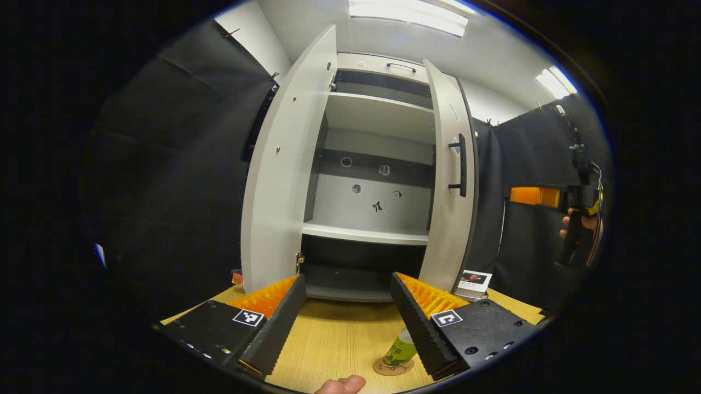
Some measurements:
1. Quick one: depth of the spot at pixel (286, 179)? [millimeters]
Estimated at 254 mm.
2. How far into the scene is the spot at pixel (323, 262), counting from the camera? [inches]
25.7 in, roughly.
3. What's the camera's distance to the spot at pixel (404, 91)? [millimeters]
That's 542 mm.
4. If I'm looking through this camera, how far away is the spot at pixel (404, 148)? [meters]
The depth is 0.694 m.
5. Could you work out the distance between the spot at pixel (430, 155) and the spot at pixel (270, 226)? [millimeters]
Around 721 mm.
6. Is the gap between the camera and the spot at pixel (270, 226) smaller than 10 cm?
No.
